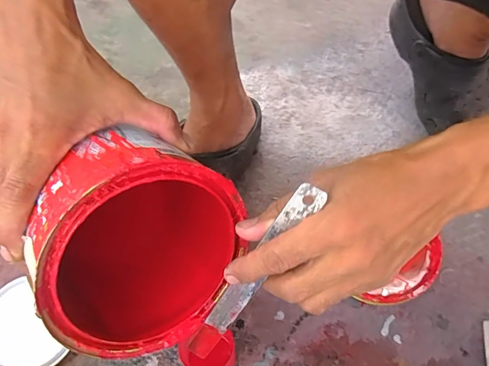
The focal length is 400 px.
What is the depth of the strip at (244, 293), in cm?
30.8
